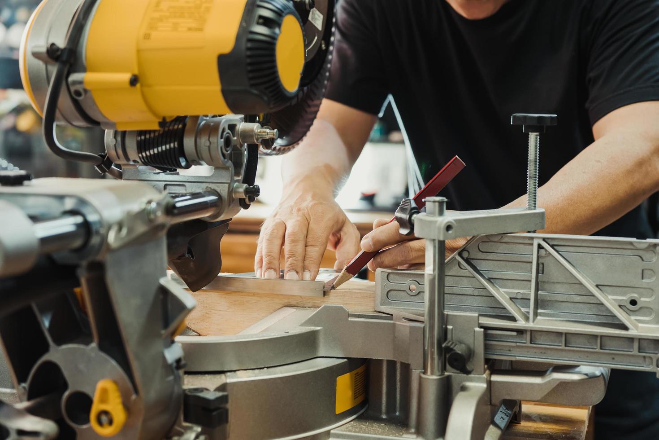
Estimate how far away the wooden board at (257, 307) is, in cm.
116.2
